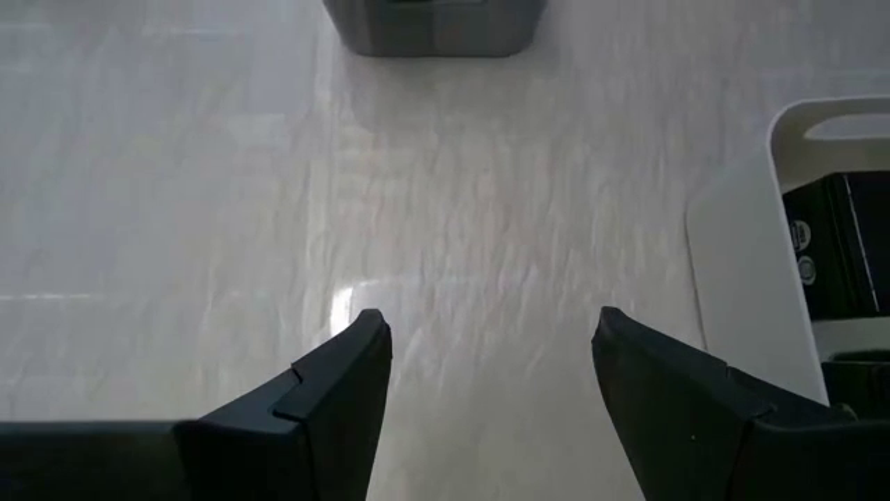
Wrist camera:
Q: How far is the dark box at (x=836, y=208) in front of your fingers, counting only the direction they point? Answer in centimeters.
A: about 7.5 cm
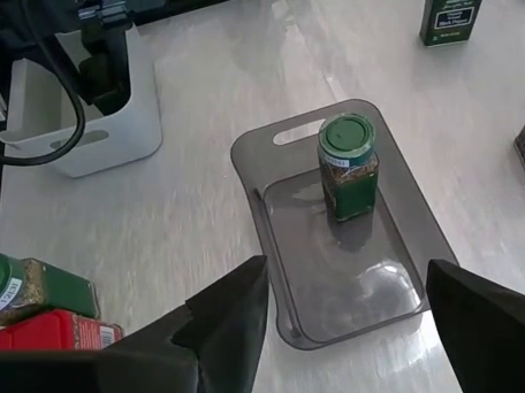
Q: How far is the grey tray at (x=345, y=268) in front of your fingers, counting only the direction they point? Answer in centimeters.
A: about 22.0 cm
